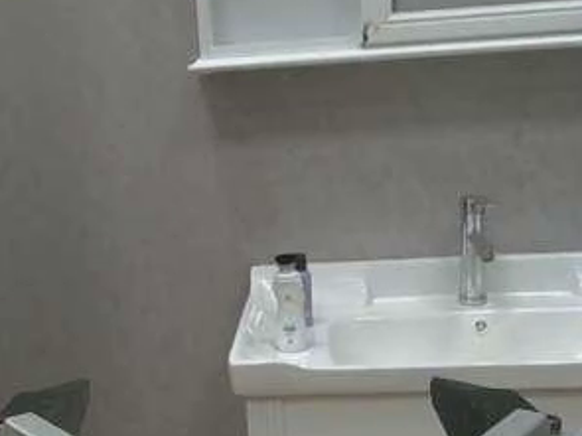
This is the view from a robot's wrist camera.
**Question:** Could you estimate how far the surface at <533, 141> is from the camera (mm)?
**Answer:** About 1368 mm

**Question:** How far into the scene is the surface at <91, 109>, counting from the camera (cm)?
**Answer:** About 136.4 cm

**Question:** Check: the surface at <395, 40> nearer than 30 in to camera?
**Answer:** No

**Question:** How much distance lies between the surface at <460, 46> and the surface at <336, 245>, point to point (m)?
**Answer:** About 0.404 m

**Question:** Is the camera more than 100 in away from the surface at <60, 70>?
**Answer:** No

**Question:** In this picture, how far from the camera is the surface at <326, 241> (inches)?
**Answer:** About 55.2 in

